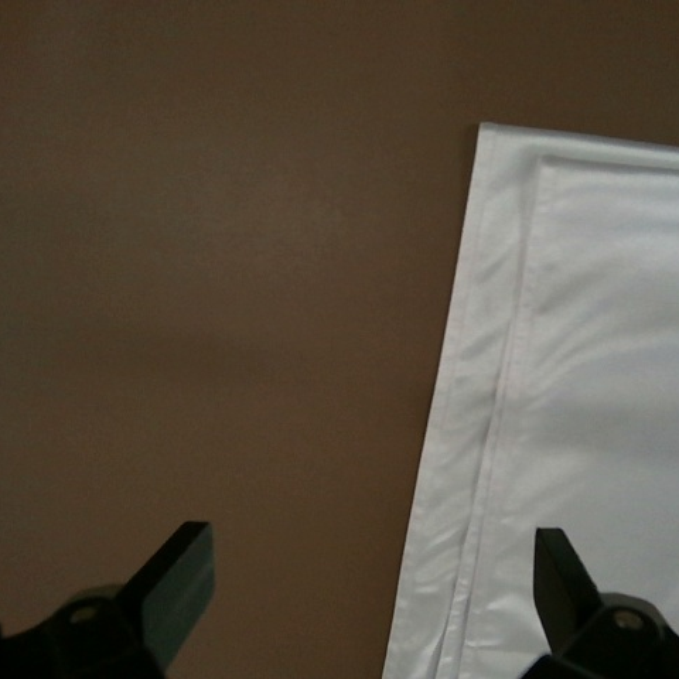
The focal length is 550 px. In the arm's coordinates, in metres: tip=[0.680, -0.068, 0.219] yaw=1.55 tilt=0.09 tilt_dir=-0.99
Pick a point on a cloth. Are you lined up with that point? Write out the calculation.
Cloth: pixel (645, 395)
Spot straight below the gripper: (417, 391)
Gap right in the picture ≈ 0.155 m
Gap up in the picture ≈ -0.003 m
Picture right, in the arm's axes = (cos(yaw), sin(yaw)) = (cos(1.55), sin(1.55)) = (0.021, 1.000)
Picture up, in the arm's axes = (-sin(yaw), cos(yaw)) = (-1.000, 0.021)
Move = gap right × picture right + gap up × picture up = 0.155 × (0.021, 1.000) + (-0.003) × (-1.000, 0.021) = (0.006, 0.155) m
Target = tip + move = (0.680, -0.068) + (0.006, 0.155) = (0.686, 0.087) m
Distance to move = √(0.006² + 0.155²) = 0.155 m
Lined up (within 0.02 m)? 0.155 ≥ 0.02, so no
